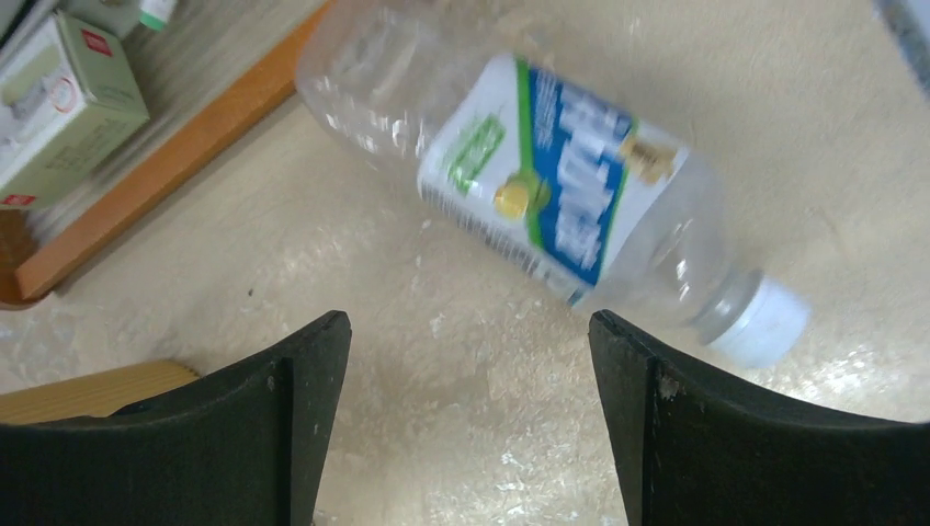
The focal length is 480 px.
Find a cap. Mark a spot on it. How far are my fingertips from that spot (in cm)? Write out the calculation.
Where the fingertips would meet: pixel (469, 319), depth: about 15.0 cm
Cap: pixel (763, 333), depth: about 17.9 cm
Forward = object depth - fingertip depth = 17.9 - 15.0 = 2.9 cm
Right of the fingertips: about 11.2 cm
Down from the fingertips: about 0.9 cm
Total distance = sqrt(forward^2 + right^2 + down^2) = sqrt(2.9^2 + 11.2^2 + 0.9^2) = 11.6 cm
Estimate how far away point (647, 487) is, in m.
0.102
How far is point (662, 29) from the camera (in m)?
0.193
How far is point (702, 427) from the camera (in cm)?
7.8
